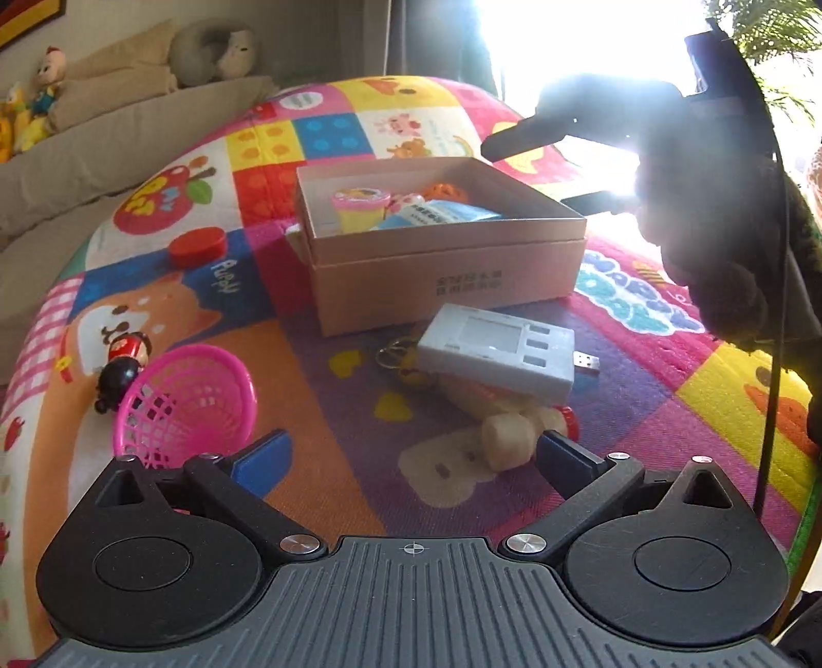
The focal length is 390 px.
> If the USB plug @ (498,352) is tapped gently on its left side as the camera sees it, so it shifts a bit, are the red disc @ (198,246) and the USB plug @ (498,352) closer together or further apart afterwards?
Further apart.
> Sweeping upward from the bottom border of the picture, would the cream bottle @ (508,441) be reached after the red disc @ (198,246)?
No.
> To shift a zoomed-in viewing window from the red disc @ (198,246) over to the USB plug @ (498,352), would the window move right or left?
Right.
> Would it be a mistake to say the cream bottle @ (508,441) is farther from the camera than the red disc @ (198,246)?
Yes.
